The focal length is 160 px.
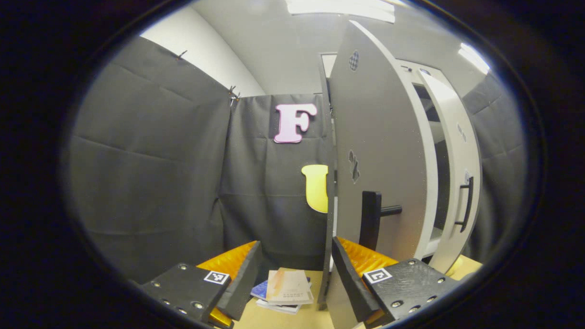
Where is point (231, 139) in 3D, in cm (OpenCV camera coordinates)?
(-41.2, -19.4, 96.8)

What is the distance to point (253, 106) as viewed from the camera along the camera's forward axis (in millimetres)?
1041

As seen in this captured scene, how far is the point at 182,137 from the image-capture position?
653mm

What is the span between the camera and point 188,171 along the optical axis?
66.7 centimetres

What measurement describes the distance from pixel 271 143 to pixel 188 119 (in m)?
0.543

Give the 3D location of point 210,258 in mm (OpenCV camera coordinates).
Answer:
(-473, 612, 624)

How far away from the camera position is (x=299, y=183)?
850 mm

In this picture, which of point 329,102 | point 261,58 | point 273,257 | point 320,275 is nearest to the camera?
point 329,102

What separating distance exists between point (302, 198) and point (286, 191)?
98 millimetres

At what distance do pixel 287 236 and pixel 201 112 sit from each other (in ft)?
3.288

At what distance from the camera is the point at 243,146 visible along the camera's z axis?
3.119 feet

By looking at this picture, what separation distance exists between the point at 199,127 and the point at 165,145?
278 mm

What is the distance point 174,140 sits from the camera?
60.0 centimetres

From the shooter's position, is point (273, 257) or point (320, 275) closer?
point (320, 275)

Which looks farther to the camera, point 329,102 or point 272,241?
point 272,241

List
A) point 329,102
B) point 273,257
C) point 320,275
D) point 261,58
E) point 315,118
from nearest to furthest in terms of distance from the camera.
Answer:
point 329,102 < point 320,275 < point 273,257 < point 315,118 < point 261,58

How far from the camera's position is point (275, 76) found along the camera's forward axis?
2.083m

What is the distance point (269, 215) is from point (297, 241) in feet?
0.775

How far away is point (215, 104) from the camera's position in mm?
901

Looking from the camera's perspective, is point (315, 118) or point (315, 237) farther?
point (315, 118)

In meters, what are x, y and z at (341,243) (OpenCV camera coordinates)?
(0.047, 0.086, 0.123)

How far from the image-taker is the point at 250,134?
97.5 cm

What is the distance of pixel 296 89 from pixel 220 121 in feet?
6.487
